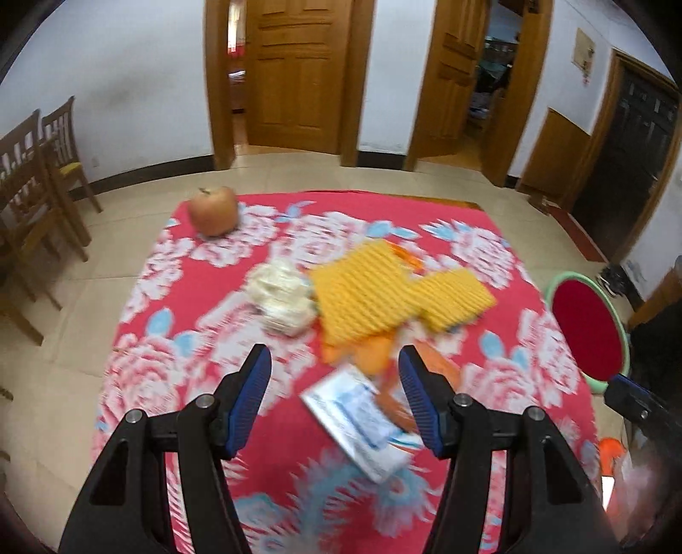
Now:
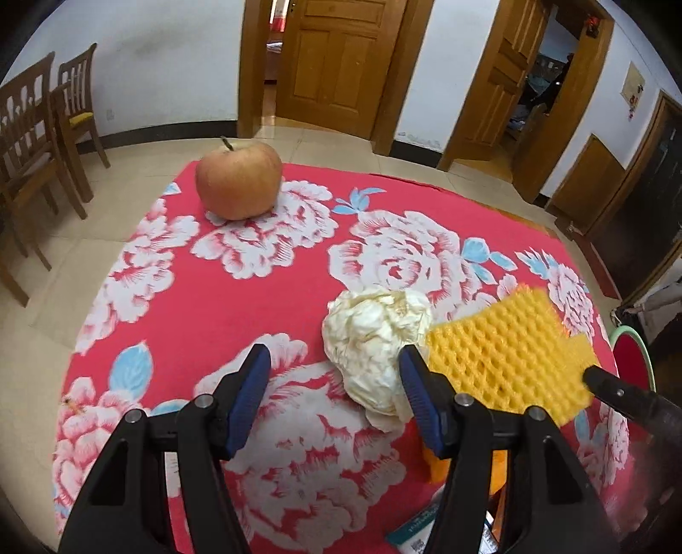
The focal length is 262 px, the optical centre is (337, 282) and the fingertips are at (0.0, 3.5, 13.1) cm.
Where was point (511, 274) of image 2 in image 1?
[411, 241]
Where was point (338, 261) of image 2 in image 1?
[276, 250]
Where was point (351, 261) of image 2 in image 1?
[284, 249]
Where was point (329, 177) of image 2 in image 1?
[274, 199]
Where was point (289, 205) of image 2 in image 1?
[247, 222]
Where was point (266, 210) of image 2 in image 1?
[232, 227]
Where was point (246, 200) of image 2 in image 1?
[218, 223]
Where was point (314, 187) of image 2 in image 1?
[264, 207]
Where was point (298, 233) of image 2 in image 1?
[253, 238]
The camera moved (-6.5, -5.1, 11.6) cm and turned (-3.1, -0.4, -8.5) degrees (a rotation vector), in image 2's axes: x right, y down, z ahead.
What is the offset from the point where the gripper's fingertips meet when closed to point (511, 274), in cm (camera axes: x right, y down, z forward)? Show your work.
In image 1: (411, 241)
Lens distortion: too large to triangulate
Estimated depth ~ 22.3 cm
Right of the camera ~ 17.6 cm
Down from the camera ~ -0.8 cm
From the fingertips = (right, down, depth) - fingertips = (17.6, -0.8, 22.3) - (0.0, 3.5, 13.1) = (17.6, -4.3, 9.2) cm
Would closing now pinch that exact spot? no
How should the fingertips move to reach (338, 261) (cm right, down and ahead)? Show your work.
In image 1: (276, 250)
Lens distortion: small
Corrected for the turn = (276, 250) rotated by (3.1, 0.4, 8.5) degrees = (284, 227)
Parallax in x = 284 - 338 = -54 px
Pixels from centre = 284 - 337 = -53 px
Depth = (focal length * move right - pixels from centre * move ahead) / parallax = (262 * (-6.5) - (-53) * 11.6) / (-54) = (-1703 - (-614.8)) / (-54) = -1088.2 / (-54) = 20.2 cm
Right of the camera = (x - centre x) * depth / focal length = (338 - 337) * 20.2 / 262 = 0.1 cm
Down from the camera = (y - centre y) * depth / focal length = (261 - 282) * 20.2 / 262 = -1.6 cm
From the fingertips = (right, down, depth) - fingertips = (0.1, -1.6, 20.2) - (0.0, 3.5, 13.1) = (0.1, -5.1, 7.1) cm
Would closing now pinch that exact spot? no
